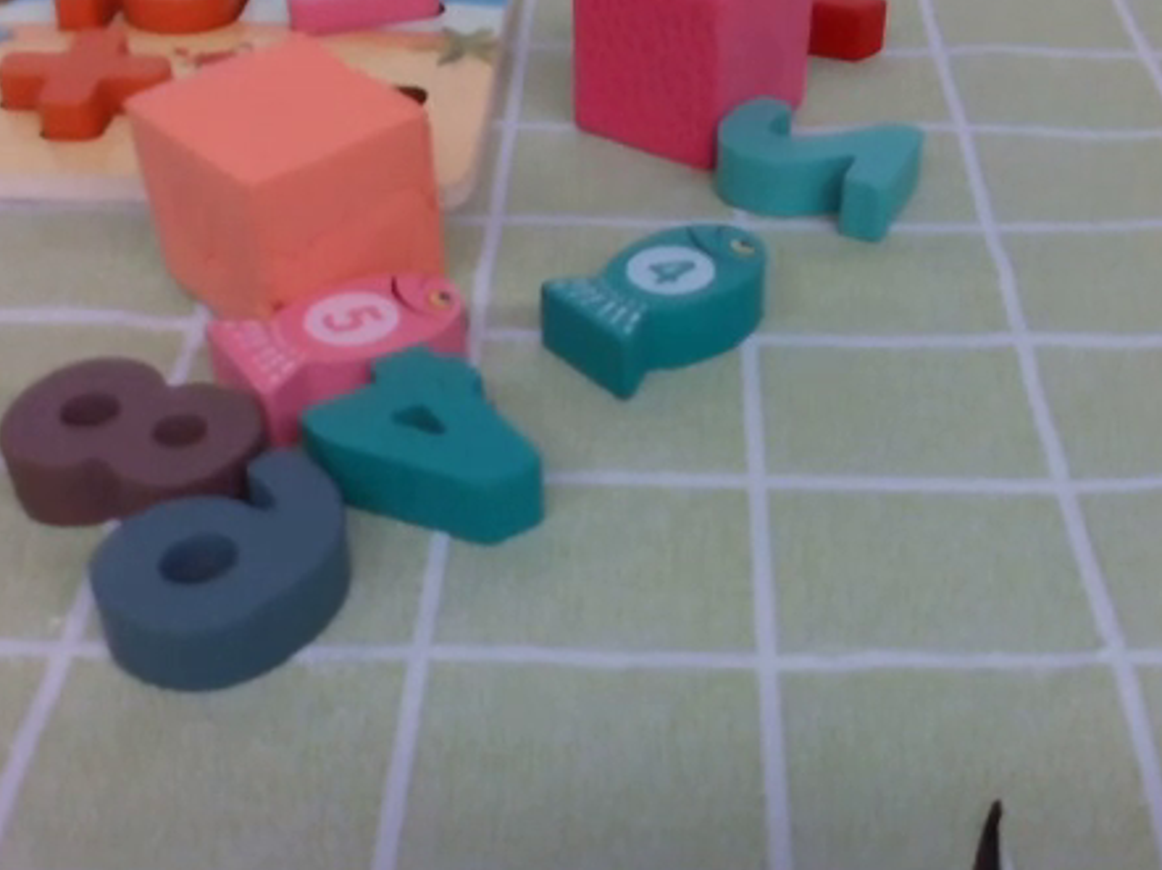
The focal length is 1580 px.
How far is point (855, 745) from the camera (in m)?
0.21
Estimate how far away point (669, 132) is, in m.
0.33
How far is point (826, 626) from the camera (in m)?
0.23
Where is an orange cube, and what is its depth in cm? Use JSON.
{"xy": [287, 166], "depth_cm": 25.3}
